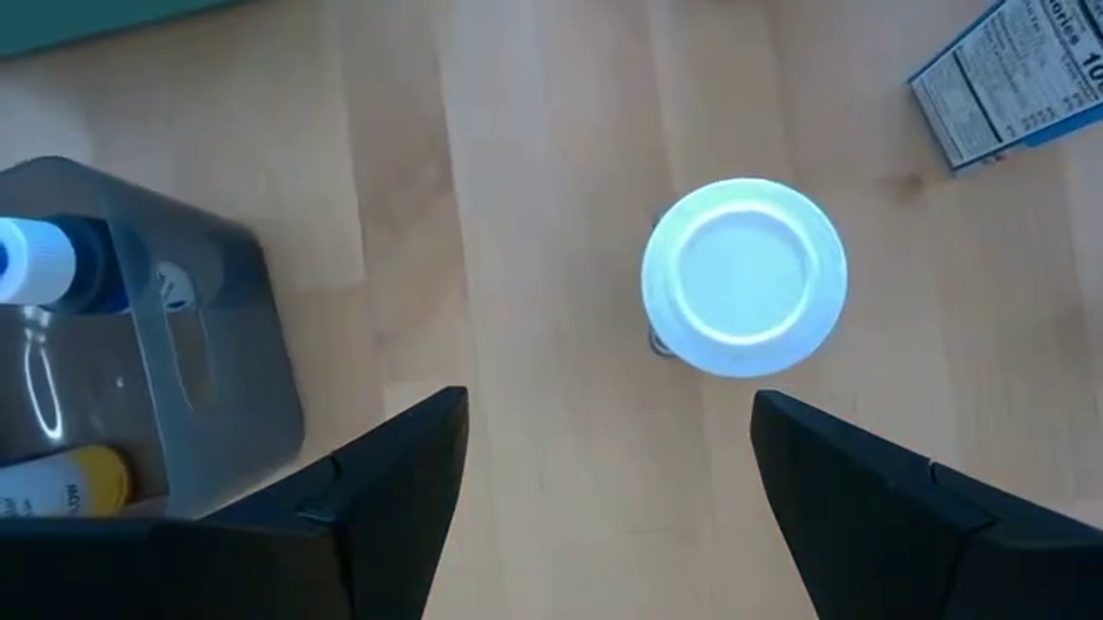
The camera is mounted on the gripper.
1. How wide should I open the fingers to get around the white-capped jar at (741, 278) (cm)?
About 4.4 cm.
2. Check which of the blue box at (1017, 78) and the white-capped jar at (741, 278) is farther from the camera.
The blue box, I'd say.
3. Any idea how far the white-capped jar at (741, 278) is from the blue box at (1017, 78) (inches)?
4.5 in or so.
